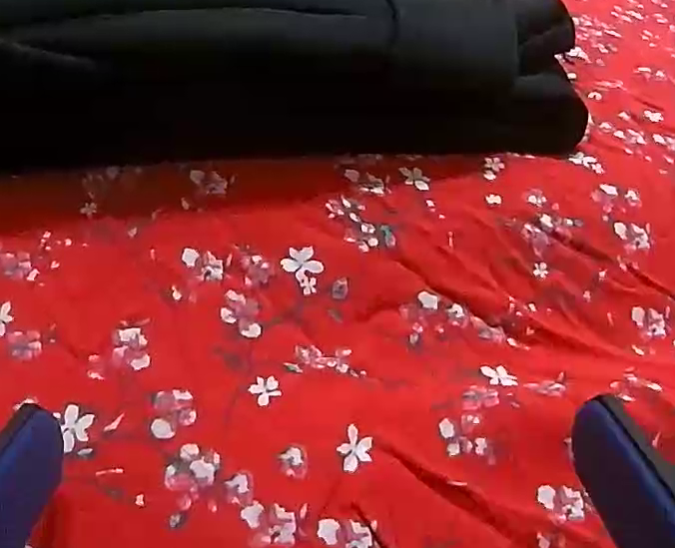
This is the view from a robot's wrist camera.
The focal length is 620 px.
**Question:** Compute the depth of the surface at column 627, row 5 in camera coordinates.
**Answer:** 33.5 centimeters

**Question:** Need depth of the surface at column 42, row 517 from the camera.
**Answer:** 11.3 centimeters

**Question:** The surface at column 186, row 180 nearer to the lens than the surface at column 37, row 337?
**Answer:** no

